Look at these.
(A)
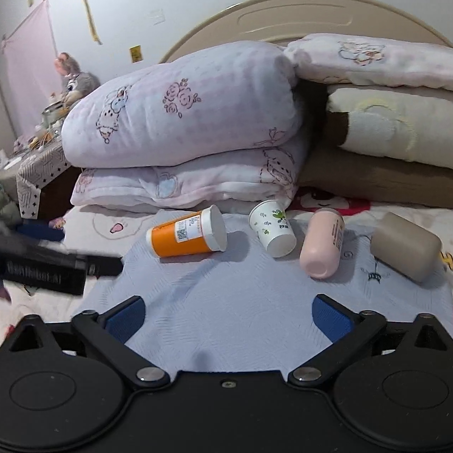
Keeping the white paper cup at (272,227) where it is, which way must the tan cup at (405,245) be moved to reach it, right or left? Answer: Left.
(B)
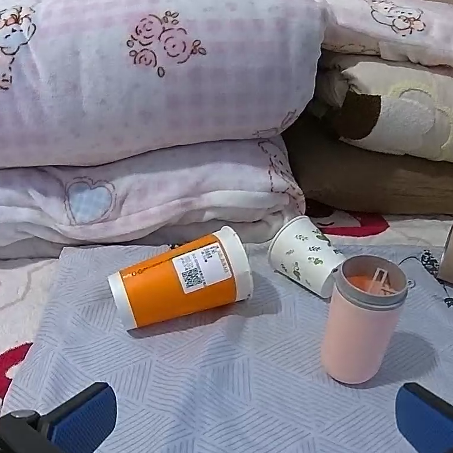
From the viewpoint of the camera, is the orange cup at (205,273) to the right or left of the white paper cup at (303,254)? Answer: Left.
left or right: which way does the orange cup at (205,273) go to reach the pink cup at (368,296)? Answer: Right.
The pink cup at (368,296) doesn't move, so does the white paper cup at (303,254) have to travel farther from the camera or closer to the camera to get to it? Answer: Closer.
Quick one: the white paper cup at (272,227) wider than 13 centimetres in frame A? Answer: No.
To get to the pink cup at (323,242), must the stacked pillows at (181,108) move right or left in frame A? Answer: Right.
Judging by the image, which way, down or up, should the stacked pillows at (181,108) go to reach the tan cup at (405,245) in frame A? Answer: Down.
